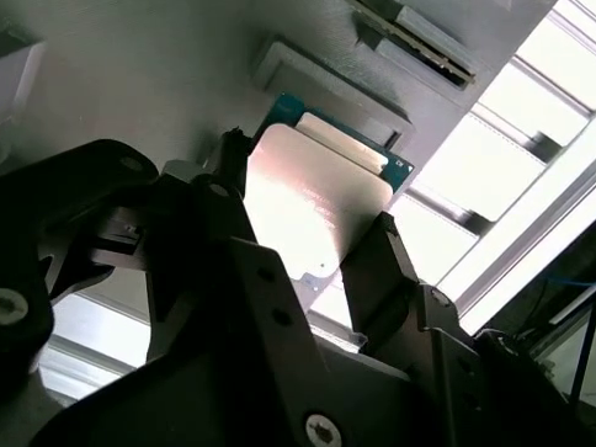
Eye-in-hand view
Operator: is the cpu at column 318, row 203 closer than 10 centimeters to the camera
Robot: Nope
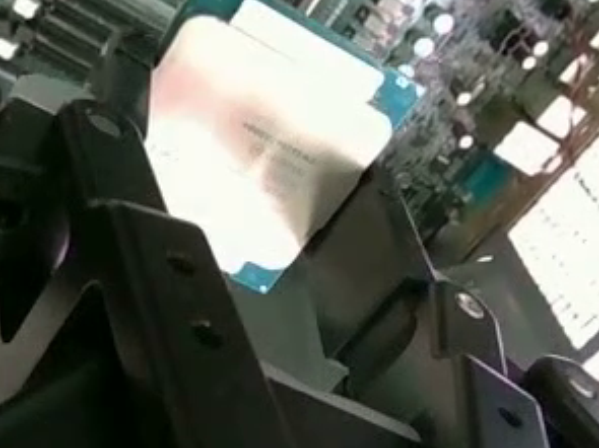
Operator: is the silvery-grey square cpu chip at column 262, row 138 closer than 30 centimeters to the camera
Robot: Yep
